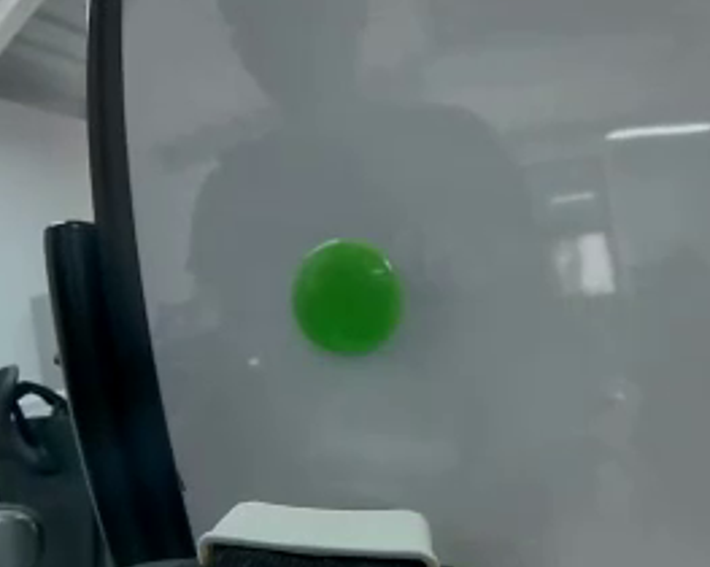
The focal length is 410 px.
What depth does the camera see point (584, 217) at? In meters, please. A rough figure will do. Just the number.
0.10
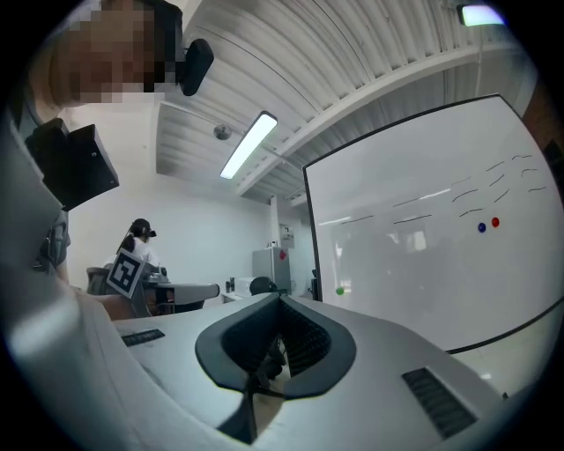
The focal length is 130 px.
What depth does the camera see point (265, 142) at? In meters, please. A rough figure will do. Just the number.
1.95
